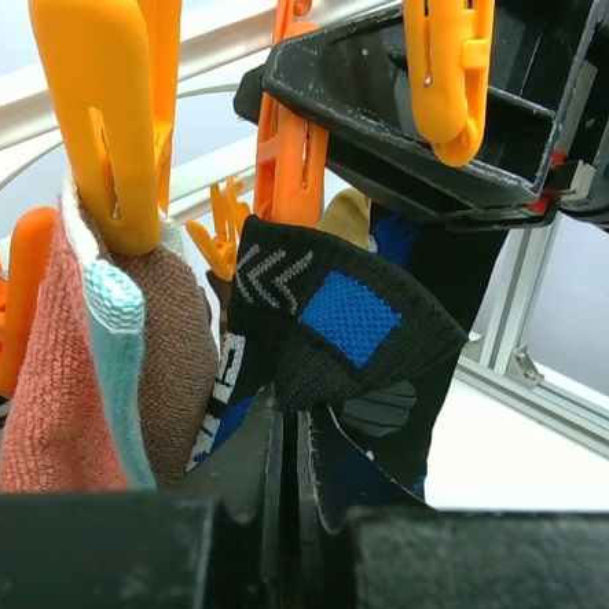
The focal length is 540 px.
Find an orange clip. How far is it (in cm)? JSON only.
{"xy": [450, 37], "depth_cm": 12.3}
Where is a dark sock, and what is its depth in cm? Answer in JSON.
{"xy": [330, 323], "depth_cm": 12.6}
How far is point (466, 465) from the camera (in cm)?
62.2
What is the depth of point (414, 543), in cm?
3.2
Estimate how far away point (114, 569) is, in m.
0.031
